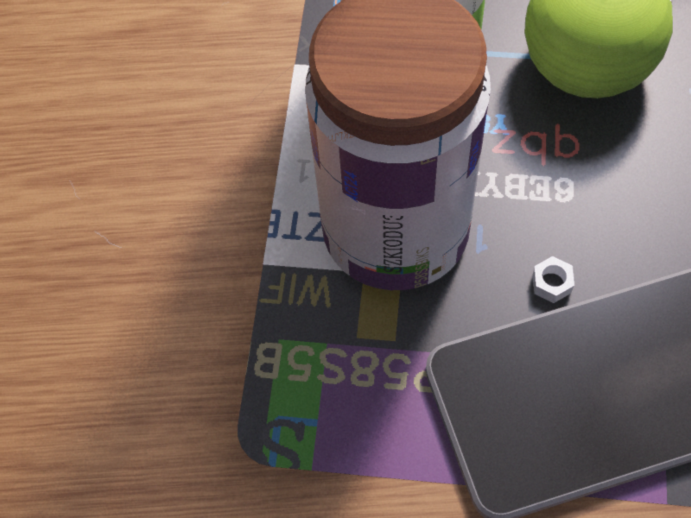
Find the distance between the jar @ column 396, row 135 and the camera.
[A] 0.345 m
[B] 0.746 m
[A]
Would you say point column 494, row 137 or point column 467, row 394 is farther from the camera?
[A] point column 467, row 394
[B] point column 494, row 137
[B]
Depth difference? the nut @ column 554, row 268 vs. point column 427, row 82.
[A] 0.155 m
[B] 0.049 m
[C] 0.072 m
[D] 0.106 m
[D]
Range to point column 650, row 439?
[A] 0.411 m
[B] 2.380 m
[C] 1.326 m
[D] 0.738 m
[A]
